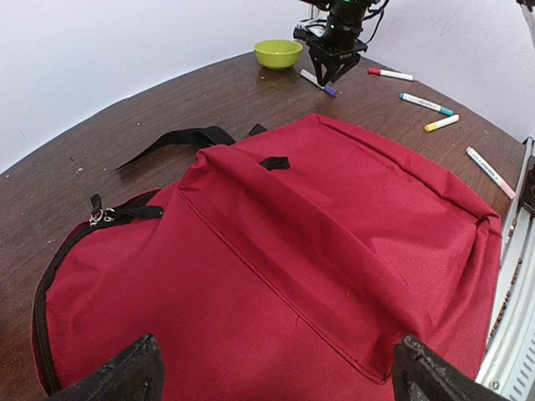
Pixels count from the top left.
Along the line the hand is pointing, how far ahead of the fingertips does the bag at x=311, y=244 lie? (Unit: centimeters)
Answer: 9.7 centimeters
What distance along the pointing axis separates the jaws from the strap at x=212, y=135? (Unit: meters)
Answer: 0.302 meters
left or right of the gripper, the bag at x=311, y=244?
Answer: Right
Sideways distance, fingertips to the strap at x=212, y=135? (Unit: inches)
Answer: Left: 3.4 inches
